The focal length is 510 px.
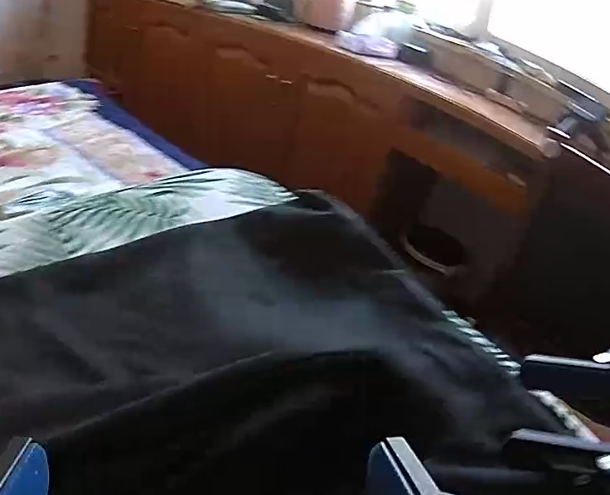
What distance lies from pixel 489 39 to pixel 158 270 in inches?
65.07

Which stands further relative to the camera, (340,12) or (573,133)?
(340,12)

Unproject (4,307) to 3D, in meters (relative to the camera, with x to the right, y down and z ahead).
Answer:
(-0.168, 0.031, 0.251)

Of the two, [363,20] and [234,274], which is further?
[363,20]

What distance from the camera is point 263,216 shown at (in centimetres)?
38.5

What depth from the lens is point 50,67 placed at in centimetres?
187.2

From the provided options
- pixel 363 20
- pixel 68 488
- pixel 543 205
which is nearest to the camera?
pixel 68 488

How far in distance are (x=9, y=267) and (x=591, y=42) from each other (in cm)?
172.3

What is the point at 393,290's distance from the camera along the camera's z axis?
0.342 metres

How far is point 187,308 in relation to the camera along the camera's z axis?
293 mm

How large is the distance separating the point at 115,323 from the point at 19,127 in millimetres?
1001

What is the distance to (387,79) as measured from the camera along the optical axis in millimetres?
1301

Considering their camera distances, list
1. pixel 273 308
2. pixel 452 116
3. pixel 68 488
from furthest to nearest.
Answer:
pixel 452 116 > pixel 273 308 > pixel 68 488

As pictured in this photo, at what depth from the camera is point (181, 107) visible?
1.753 m

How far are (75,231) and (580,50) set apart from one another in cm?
166.4

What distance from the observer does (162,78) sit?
1.765 m

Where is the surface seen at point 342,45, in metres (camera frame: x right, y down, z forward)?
(0.131, -0.605, 1.447)

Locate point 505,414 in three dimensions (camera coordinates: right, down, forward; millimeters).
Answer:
(124, 94, 279)

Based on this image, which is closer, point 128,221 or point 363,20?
point 128,221

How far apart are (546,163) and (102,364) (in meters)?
0.773

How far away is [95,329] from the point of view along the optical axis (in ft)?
0.847

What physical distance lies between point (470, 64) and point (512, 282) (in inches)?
30.73

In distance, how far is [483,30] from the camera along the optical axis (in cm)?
158.9
